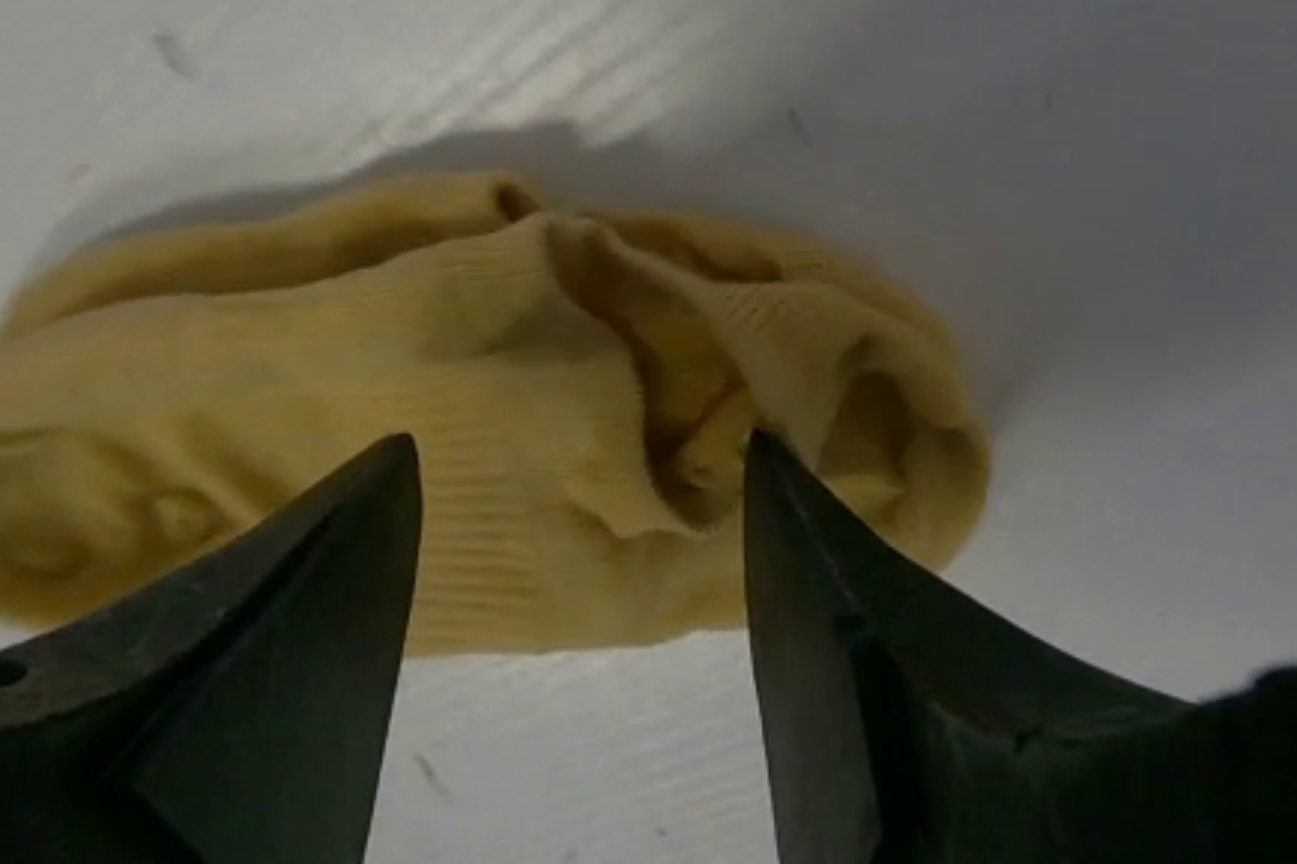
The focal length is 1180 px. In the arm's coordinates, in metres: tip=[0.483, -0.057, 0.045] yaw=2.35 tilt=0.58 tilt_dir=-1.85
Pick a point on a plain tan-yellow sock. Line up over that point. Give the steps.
Plain tan-yellow sock: pixel (584, 363)
Spot straight below the gripper: (594, 447)
Offset right in the picture ≈ -0.001 m
Offset up in the picture ≈ 0.011 m
Picture right, in the arm's axes = (cos(yaw), sin(yaw)) = (cos(2.35), sin(2.35)) = (-0.703, 0.711)
Picture up, in the arm's axes = (-sin(yaw), cos(yaw)) = (-0.711, -0.703)
Move = offset right · picture right + offset up · picture up = -0.001 · (-0.703, 0.711) + 0.011 · (-0.711, -0.703) = (-0.007, -0.008) m
Goal = tip + move = (0.483, -0.057) + (-0.007, -0.008) = (0.476, -0.065) m
Distance to move = √((-0.007)² + (-0.008)²) = 0.011 m
Already lined up (within 0.02 m)? 0.011 < 0.02, so yes
